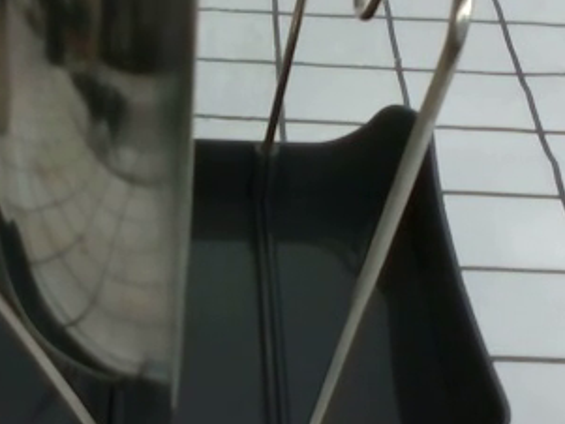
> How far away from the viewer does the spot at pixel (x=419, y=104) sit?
0.469 metres
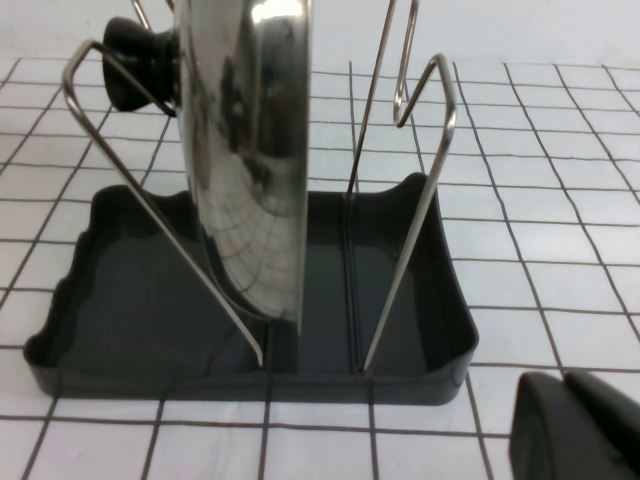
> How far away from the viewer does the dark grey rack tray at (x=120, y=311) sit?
0.335 metres
